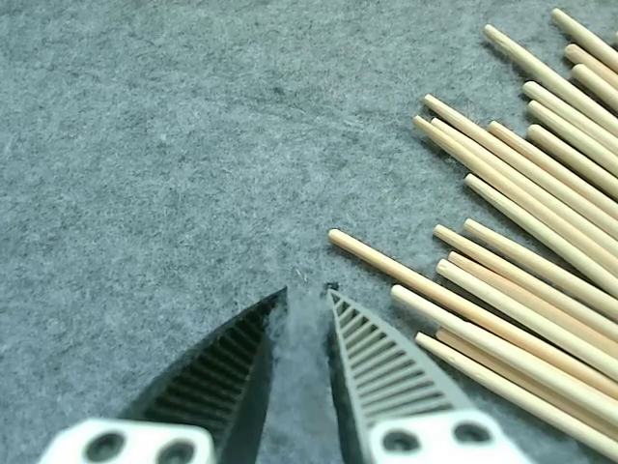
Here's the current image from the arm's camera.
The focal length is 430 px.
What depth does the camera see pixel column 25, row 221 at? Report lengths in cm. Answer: It's about 21.1 cm away.
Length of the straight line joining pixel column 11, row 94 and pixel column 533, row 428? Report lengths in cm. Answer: I'd say 30.0 cm.
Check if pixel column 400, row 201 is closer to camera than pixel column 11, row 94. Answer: Yes.
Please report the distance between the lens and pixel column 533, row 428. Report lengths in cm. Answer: 14.0 cm.
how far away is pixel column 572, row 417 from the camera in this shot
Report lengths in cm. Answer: I'd estimate 13.6 cm.
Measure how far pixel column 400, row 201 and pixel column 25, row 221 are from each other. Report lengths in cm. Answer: It comes to 17.7 cm.
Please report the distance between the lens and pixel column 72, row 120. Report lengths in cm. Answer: The depth is 23.1 cm.
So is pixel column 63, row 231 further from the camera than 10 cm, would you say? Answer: Yes.
